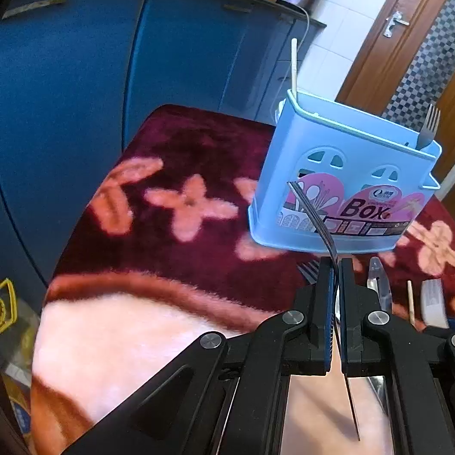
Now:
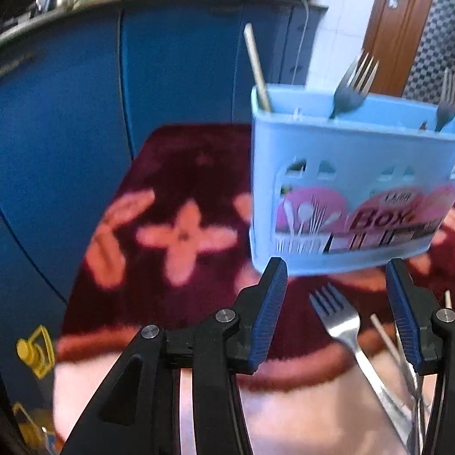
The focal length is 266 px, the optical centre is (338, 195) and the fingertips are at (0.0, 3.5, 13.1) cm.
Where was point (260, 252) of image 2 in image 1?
[262, 224]
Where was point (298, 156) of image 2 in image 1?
[319, 147]
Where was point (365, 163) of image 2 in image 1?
[364, 162]
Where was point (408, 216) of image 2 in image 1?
[385, 212]
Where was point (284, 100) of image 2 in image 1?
[307, 102]
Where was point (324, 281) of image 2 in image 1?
[310, 258]
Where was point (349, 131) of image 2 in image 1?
[359, 135]
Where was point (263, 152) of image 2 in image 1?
[294, 138]
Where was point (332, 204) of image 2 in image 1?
[333, 190]
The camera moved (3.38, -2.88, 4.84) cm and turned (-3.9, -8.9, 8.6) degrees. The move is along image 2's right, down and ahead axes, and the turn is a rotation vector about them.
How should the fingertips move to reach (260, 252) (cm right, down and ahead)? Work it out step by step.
Match in image 1: (262, 224)
Lens distortion: small
Without the rotation = (262, 224) rotated by (3.9, 8.9, -8.6) degrees = (309, 213)
Disparity in x = 309 − 260 = 49 px
Pixels from centre = 309 − 338 = -29 px
Depth = (focal length × move right − pixels from centre × move ahead) ÷ disparity = (266 × 3.38 − (-29) × 4.84) ÷ 49 = (899.08 − (-140.36)) ÷ 49 = 1039.44 ÷ 49 = 21.2 cm
Right of the camera ≈ -6.5 cm
Down from the camera ≈ 4.8 cm
From the fingertips = (right, down, depth) − fingertips = (-6.5, 4.8, 21.2) − (0.0, 3.5, 13.1) = (-6.5, 1.3, 8.1) cm
Between the fingers? no
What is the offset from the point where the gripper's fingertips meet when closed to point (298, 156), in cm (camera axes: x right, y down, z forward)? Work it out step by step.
Match in image 1: (319, 147)
Lens distortion: small
Without the rotation = (319, 147) rotated by (3.9, 8.9, -8.6) degrees = (352, 128)
Disparity in x = 352 − 298 = 54 px
Pixels from centre = 352 − 338 = 14 px
Depth = (focal length × move right − pixels from centre × move ahead) ÷ disparity = (266 × 3.38 − 14 × 4.84) ÷ 54 = (899.08 − 67.76) ÷ 54 = 831.32 ÷ 54 = 15.4 cm
Right of the camera = (x − centre x) × depth ÷ focal length = (298 − 338) × 15.4 ÷ 266 = -2.3 cm
Down from the camera = (y − centre y) × depth ÷ focal length = (156 − 195) × 15.4 ÷ 266 = -2.3 cm
From the fingertips = (right, down, depth) − fingertips = (-2.3, -2.3, 15.4) − (0.0, 3.5, 13.1) = (-2.3, -5.8, 2.3) cm
Between the fingers? no
